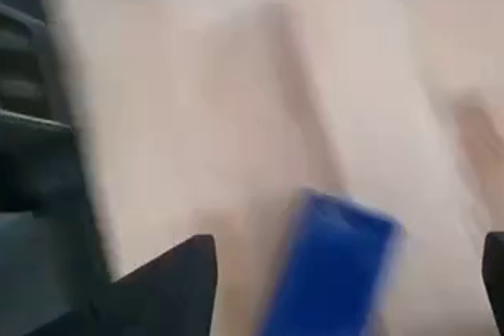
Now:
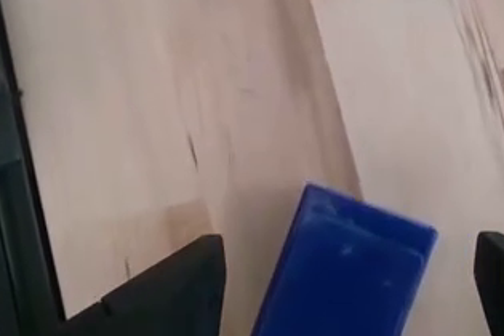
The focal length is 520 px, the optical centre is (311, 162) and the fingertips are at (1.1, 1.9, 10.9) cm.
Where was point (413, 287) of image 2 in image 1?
[385, 266]
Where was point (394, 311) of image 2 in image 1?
[369, 284]
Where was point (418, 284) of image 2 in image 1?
[390, 264]
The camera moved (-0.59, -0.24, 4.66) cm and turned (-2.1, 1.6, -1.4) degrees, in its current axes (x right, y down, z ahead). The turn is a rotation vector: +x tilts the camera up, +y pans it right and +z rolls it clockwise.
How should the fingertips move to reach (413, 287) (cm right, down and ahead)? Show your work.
In image 1: (385, 266)
Lens distortion: small
With the camera's turn undone = (385, 266) rotated by (2.1, -1.6, 1.4) degrees = (367, 248)
Shift in x = 367 - 413 = -46 px
Pixels from centre = 367 - 311 = 56 px
Depth = (focal length × move right - pixels from centre × move ahead) / shift = (520 × (-0.59) - 56 × 4.66) / (-46) = (-306.8 - 260.96) / (-46) = -567.76 / (-46) = 12.3 cm
Right of the camera = (x - centre x) × depth / focal length = (413 - 311) × 12.3 / 520 = 2.4 cm
Down from the camera = (y - centre y) × depth / focal length = (287 - 162) × 12.3 / 520 = 3.0 cm
Offset = (right, down, depth) - fingertips = (2.4, 3.0, 12.3) - (1.1, 1.9, 10.9) = (1.3, 1.1, 1.4) cm
Would the fingertips close on that exact spot? maybe
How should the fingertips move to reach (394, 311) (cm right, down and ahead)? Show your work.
In image 1: (369, 284)
Lens distortion: small
With the camera's turn undone = (369, 284) rotated by (2.1, -1.6, 1.4) degrees = (351, 265)
Shift in y = 265 - 311 = -46 px
Pixels from centre = 265 - 162 = 103 px
Depth = (focal length × move down - pixels from centre × move ahead) / shift = (520 × (-0.24) - 103 × 4.66) / (-46) = (-124.8 - 479.98) / (-46) = -604.78 / (-46) = 13.1 cm
Right of the camera = (x - centre x) × depth / focal length = (394 - 311) × 13.1 / 520 = 2.1 cm
Down from the camera = (y - centre y) × depth / focal length = (311 - 162) × 13.1 / 520 = 3.8 cm
Offset = (right, down, depth) - fingertips = (2.1, 3.8, 13.1) - (1.1, 1.9, 10.9) = (1.0, 1.9, 2.2) cm
Would the fingertips close on that exact spot? no
